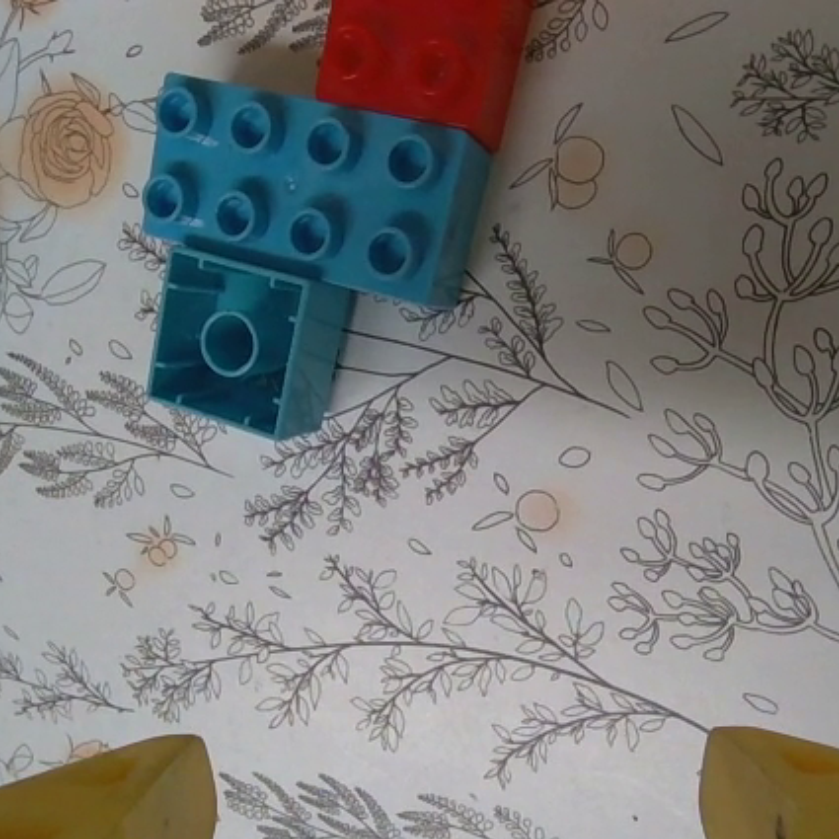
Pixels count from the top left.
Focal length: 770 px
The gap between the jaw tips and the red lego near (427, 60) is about 11.5 cm.
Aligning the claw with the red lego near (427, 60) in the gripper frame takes 0.4 cm to the left and 8.0 cm up.
